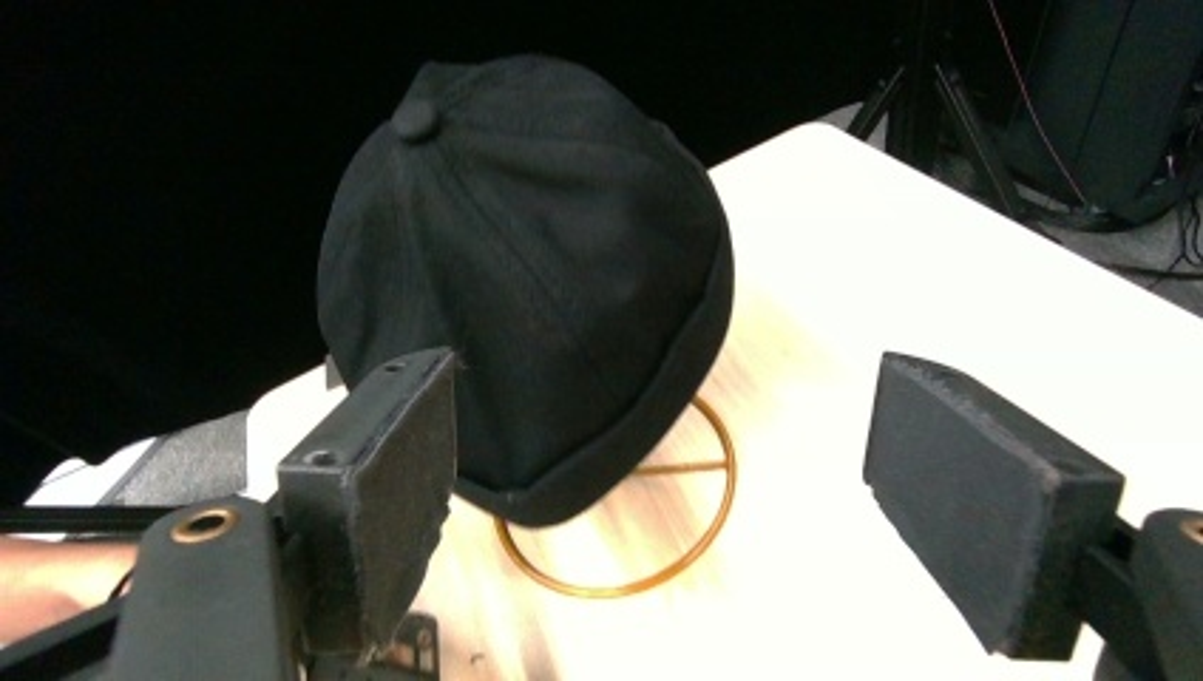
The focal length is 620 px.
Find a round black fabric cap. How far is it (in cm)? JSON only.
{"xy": [529, 239], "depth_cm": 20.3}
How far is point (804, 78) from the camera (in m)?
1.353
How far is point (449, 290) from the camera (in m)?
0.204
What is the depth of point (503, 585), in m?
0.367
